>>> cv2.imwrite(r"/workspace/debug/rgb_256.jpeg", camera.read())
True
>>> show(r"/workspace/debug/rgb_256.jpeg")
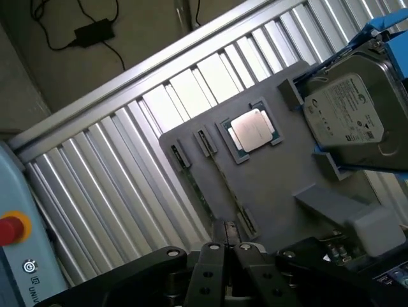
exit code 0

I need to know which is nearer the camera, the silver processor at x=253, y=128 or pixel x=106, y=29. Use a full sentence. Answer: Between the silver processor at x=253, y=128 and pixel x=106, y=29, the one that comes first in depth is the silver processor at x=253, y=128.
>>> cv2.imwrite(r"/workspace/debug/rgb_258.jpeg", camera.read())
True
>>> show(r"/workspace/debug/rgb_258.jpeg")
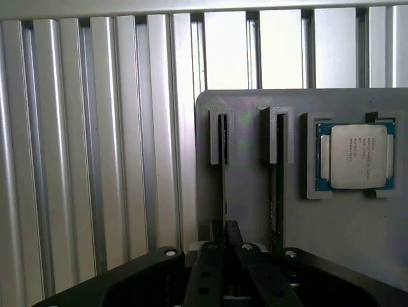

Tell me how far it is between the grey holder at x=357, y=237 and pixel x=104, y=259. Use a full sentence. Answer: Measured in 3D, the distance from the grey holder at x=357, y=237 to pixel x=104, y=259 is 7.3 inches.
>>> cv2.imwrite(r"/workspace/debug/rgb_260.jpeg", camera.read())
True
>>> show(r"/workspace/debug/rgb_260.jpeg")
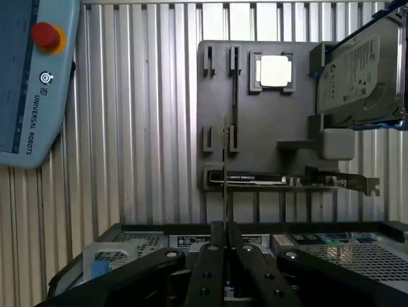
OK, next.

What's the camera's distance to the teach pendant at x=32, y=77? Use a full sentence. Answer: In this image, the depth of the teach pendant at x=32, y=77 is roughly 12.6 inches.
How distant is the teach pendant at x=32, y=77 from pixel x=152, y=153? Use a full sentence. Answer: The estimated distance from the teach pendant at x=32, y=77 to pixel x=152, y=153 is 7.2 inches.
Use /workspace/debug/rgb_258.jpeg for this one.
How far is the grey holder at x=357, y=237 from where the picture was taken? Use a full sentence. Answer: The picture puts the grey holder at x=357, y=237 at a depth of 7.0 inches.
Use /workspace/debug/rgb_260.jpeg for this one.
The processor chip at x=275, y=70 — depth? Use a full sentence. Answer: Seen from the camera, the processor chip at x=275, y=70 lies at a depth of 13.6 inches.
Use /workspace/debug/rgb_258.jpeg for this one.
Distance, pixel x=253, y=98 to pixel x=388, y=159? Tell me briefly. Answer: Between pixel x=253, y=98 and pixel x=388, y=159, the distance is 3.8 inches.
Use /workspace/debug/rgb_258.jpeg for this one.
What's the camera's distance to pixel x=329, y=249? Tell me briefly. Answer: The camera sees pixel x=329, y=249 at a depth of 7.0 inches.
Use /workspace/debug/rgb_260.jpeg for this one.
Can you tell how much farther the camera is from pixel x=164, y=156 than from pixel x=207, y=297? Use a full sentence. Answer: Measured from the camera, pixel x=164, y=156 sits behind pixel x=207, y=297 by 11.6 inches.
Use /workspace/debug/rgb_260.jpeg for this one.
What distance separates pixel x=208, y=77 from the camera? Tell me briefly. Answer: Along the camera's viewing axis, pixel x=208, y=77 is 14.1 inches out.
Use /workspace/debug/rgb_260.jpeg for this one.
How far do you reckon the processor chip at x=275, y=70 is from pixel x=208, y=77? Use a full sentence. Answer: The direct distance between the processor chip at x=275, y=70 and pixel x=208, y=77 works out to 3.7 inches.
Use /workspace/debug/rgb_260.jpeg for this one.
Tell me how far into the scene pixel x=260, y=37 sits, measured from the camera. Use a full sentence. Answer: Seen from the camera, pixel x=260, y=37 lies at a depth of 14.4 inches.
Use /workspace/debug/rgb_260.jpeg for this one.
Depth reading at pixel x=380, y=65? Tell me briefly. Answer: The range from the camera to pixel x=380, y=65 is 9.3 inches.
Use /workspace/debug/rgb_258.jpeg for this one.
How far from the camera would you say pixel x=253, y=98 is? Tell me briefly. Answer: Measured from the camera, pixel x=253, y=98 is 6.8 inches away.
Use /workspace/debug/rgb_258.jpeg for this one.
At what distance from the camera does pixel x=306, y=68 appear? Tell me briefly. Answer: The distance from the camera to pixel x=306, y=68 is 7.2 inches.
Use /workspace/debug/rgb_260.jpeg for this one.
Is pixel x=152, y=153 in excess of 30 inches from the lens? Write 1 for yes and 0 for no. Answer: 0
